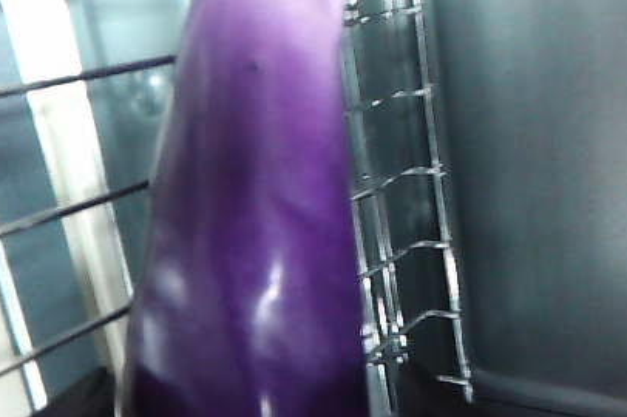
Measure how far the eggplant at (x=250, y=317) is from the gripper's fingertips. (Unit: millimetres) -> 17
